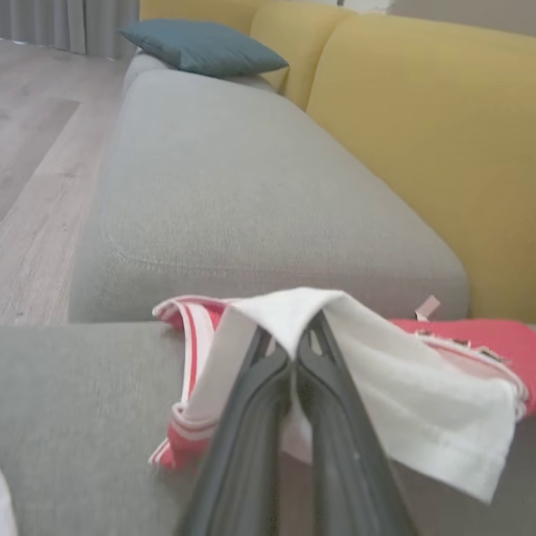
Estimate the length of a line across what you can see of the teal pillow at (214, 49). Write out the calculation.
Physical size ≈ 63.5 cm
Opposite edges: (122, 30), (287, 65)
Size in pixels = √((287 − 122)² + (65 − 30)²) = 169 px
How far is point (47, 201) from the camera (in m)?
1.054
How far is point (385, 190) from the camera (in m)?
0.764
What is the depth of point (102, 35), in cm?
281.1
